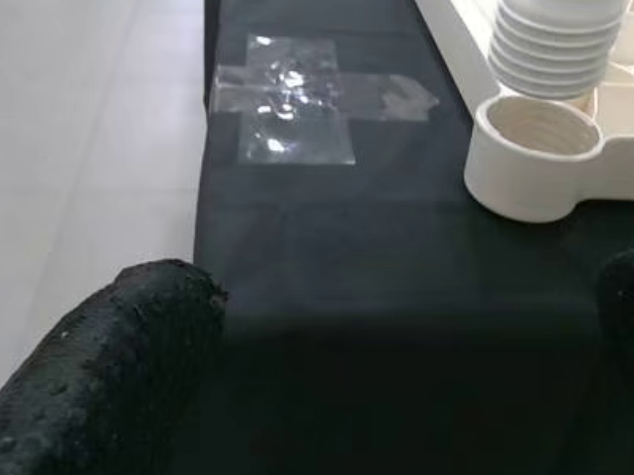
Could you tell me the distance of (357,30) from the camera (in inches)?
17.48

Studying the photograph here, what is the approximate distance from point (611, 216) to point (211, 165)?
0.611ft

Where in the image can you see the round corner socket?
(533,138)

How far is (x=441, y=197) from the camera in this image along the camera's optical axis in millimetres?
294

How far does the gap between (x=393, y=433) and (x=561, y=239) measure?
0.109 meters

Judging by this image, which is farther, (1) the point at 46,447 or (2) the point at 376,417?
(2) the point at 376,417

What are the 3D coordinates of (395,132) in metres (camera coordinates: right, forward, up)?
(0.042, 0.340, 0.056)

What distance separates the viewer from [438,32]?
1.390ft

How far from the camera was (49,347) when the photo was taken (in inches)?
2.87

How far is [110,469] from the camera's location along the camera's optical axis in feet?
0.222

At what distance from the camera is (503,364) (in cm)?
24.2

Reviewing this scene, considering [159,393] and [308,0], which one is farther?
[308,0]

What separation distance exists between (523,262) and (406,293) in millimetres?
55

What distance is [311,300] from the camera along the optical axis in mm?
241

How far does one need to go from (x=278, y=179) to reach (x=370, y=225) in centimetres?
5.1

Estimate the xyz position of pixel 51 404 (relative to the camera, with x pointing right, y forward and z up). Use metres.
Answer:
(-0.026, 0.064, -0.016)

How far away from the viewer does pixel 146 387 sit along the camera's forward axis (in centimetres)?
7.7

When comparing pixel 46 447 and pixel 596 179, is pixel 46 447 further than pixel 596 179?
No
